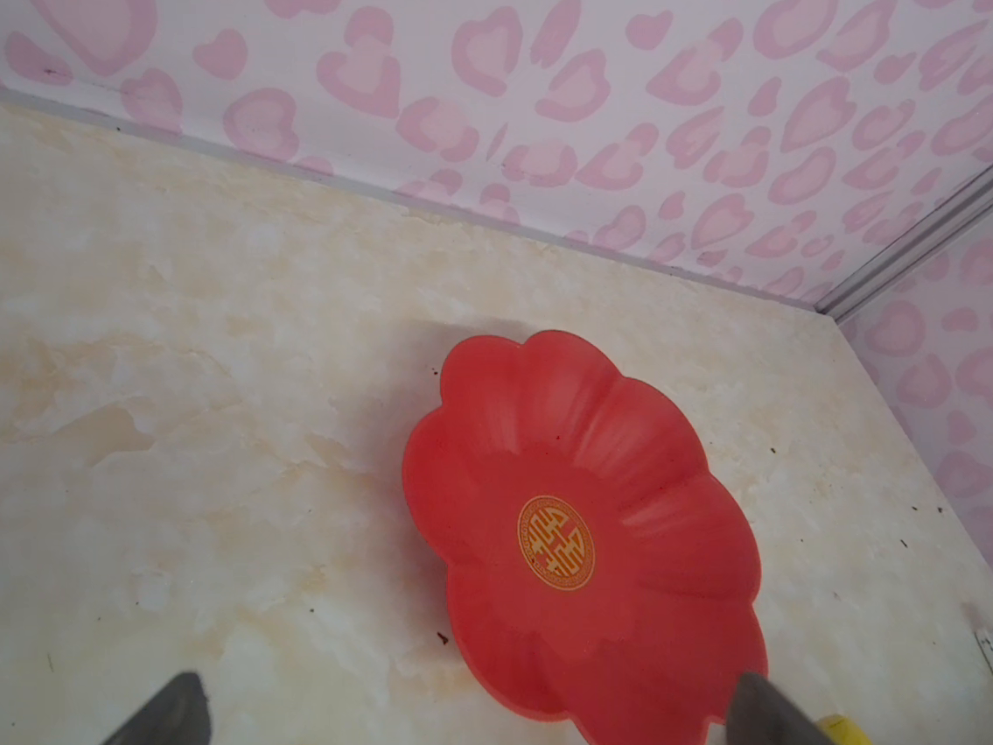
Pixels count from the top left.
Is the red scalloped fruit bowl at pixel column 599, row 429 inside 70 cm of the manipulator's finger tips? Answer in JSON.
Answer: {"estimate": true}
